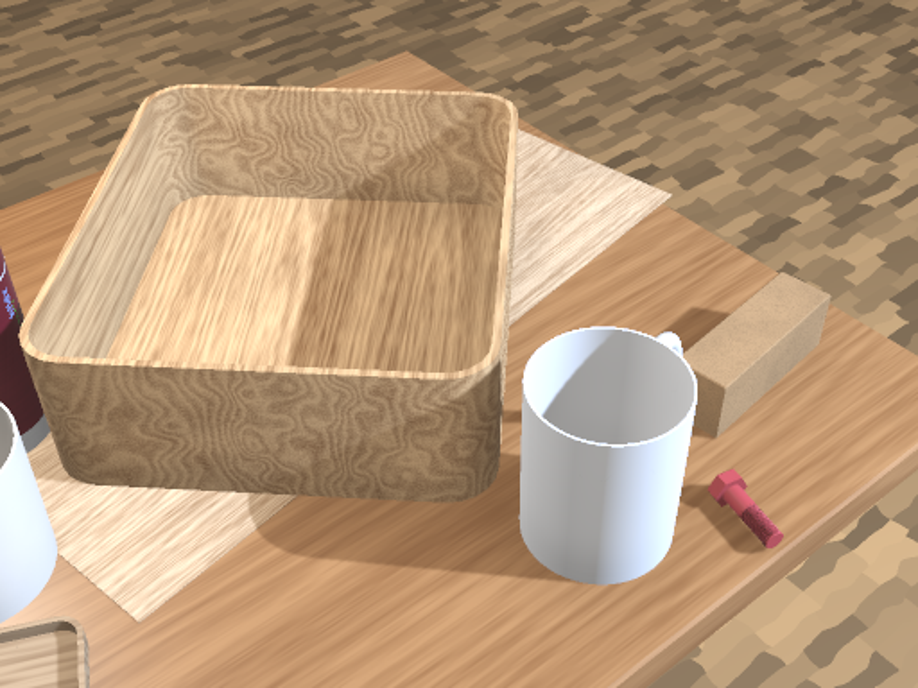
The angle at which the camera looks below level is 42°.
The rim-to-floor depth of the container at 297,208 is 91 millimetres.
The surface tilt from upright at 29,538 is 1°.
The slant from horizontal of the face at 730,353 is 0°.
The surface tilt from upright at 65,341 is 0°.
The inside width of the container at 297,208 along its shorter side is 250 millimetres.
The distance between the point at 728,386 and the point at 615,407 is 73 millimetres.
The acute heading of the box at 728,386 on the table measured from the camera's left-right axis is 46°.
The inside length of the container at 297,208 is 282 millimetres.
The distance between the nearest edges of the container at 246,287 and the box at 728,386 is 100 millimetres.
